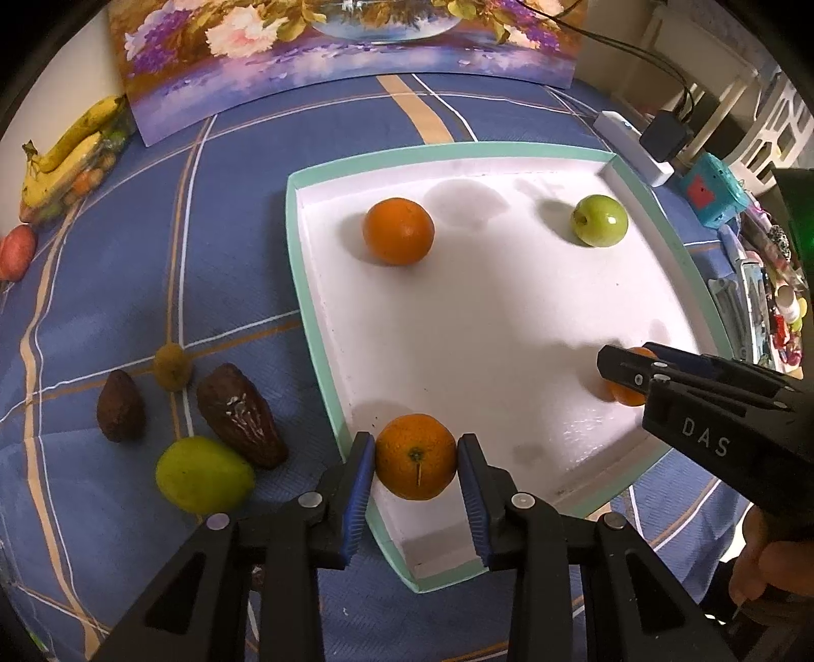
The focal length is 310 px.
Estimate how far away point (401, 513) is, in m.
0.14
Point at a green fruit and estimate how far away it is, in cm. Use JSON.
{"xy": [202, 476], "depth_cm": 10.5}
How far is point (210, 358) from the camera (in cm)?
15.0
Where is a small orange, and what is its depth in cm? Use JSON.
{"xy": [397, 228], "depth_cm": 14.7}
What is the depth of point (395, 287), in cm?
16.9
